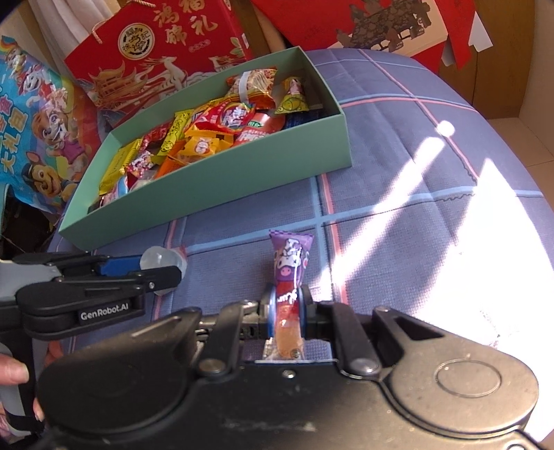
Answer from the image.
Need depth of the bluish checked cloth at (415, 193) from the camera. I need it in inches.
around 7.7 inches

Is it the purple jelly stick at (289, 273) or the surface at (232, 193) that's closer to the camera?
the purple jelly stick at (289, 273)

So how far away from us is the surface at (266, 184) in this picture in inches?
around 9.4 inches

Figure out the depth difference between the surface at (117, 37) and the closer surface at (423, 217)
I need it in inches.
around 3.6 inches

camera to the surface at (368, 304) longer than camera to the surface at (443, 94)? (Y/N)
N

